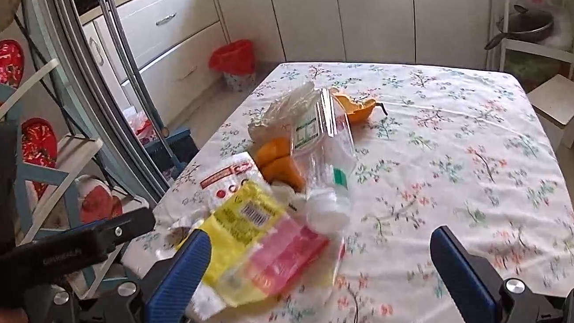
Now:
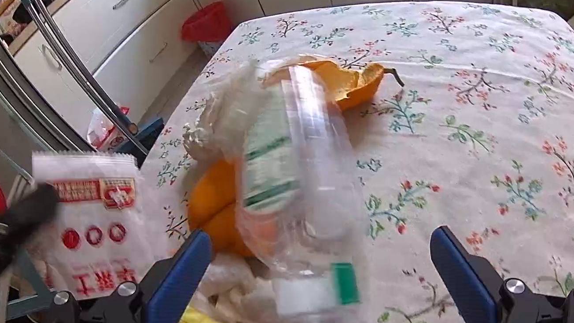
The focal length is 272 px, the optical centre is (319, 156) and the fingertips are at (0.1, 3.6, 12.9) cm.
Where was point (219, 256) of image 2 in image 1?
[276, 182]
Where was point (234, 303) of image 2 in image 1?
[284, 201]
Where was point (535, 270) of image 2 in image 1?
[453, 204]
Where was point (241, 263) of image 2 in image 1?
[288, 186]
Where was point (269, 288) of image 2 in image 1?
[303, 195]
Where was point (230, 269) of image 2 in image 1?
[282, 187]
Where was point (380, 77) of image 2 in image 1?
[373, 106]
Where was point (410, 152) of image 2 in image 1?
[385, 147]
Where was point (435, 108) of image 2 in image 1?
[404, 127]
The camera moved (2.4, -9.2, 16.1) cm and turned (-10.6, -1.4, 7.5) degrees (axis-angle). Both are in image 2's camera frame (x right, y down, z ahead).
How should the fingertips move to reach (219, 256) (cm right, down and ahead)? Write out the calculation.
Match in image 1: (276, 182)
Lens distortion: large, but it mostly cancels out here
Without the rotation = (276, 182) rotated by (10.6, 1.4, -7.5) degrees = (283, 137)
Shift in y = 137 - 256 = -119 px
Pixels from centre = 137 - 156 = -19 px
Depth = (focal length · move down - pixels from centre · move ahead) / shift = (272 · (-9.2) - (-19) · 16.1) / (-119) = (-2502.4 - (-305.9)) / (-119) = -2196.5 / (-119) = 18.5 cm
Right of the camera ≈ -7.5 cm
Down from the camera ≈ 7.5 cm
From the fingertips = (right, down, depth) - fingertips = (-7.5, 7.5, 18.5) - (0.1, 3.6, 12.9) = (-7.6, 3.9, 5.6) cm
Is that point where the fingertips would close? no
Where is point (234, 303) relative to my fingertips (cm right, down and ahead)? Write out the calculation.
Match in image 1: (284, 201)
Lens distortion: too large to triangulate
Depth ≈ 16.1 cm
Right of the camera ≈ -5.9 cm
Down from the camera ≈ 10.2 cm
From the fingertips = (right, down, depth) - fingertips = (-5.9, 10.2, 16.1) - (0.1, 3.6, 12.9) = (-6.0, 6.6, 3.2) cm
Is that point where the fingertips would close? no
